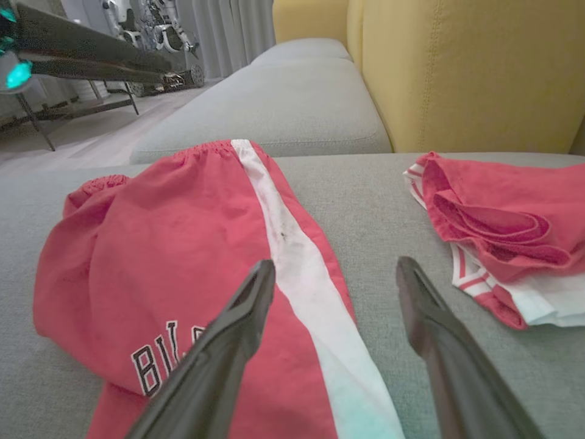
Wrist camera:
> Based on this photo, what's the distance between the shorts at (550, 225) and the spot at (119, 114)? (Unit: cm)
292 cm
> the camera and the yellow cushion at (476, 67) less than 20 cm apart?
nope
> Estimate depth: the spot at (117, 153). (Unit: cm)
173 cm
> Quick one: depth of the shorts at (550, 225)? (Unit: cm)
16 cm
> nearer the camera? the garment at (183, 243) or the spot at (255, 369)
the spot at (255, 369)
> Compute the depth of the spot at (309, 183) in camera coordinates. (Unit: cm)
33 cm
> Need the farther of the spot at (507, 347) and the spot at (200, 39) from the camera.
the spot at (200, 39)
> Find the distance between the spot at (533, 363) and the camera. (Unit: cm)
14 cm
